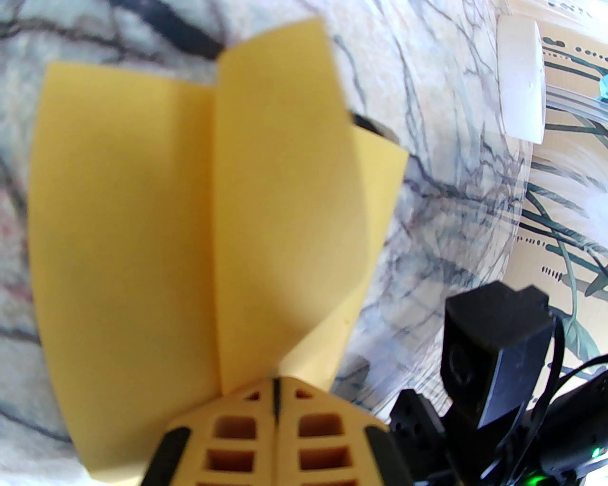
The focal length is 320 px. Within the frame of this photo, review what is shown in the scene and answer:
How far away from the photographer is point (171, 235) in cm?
5.5

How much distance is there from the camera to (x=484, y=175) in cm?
17.8

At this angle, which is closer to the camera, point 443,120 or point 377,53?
point 377,53

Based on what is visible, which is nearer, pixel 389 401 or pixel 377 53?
pixel 377 53

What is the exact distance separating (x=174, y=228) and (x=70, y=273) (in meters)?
0.02

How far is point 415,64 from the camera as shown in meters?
0.09

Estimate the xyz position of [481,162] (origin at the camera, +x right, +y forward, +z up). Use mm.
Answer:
(134, 168, 46)

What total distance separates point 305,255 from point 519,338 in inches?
2.98

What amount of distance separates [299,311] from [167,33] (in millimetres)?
69

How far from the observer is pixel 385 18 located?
0.07 metres

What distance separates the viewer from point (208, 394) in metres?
0.07

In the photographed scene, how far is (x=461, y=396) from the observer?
0.09m

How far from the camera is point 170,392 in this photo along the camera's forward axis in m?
0.07

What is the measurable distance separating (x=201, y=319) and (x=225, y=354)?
1.3 cm

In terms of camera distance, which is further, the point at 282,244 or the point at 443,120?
the point at 443,120

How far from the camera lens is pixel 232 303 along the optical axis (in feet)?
0.22

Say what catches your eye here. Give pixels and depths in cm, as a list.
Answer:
- creased yellow paper [143,227]: 5.2 cm

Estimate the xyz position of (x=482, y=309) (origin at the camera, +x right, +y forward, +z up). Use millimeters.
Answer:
(76, 94, -28)
